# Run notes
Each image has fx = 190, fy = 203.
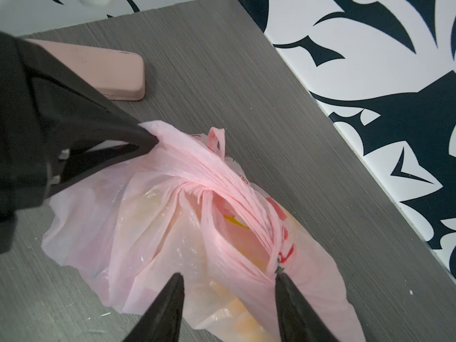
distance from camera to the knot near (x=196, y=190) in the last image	5.7 inches
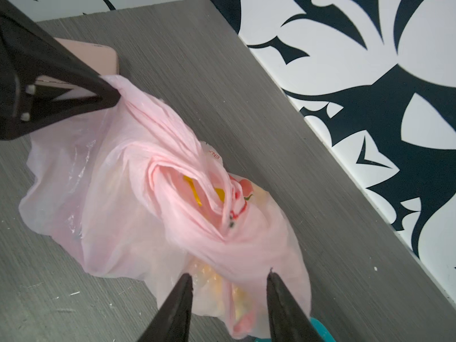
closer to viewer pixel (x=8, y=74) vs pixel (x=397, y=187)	pixel (x=8, y=74)
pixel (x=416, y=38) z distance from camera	11.9 inches
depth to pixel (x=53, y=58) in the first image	3.8 inches
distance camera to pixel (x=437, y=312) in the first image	13.7 inches
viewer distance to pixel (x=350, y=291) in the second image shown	13.4 inches
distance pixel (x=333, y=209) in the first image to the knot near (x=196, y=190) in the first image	12.4 inches
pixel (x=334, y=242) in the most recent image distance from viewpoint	14.5 inches
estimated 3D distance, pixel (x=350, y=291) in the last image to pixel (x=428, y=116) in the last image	12.6 inches
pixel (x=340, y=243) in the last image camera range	14.6 inches
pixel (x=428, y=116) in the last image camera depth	12.9 inches
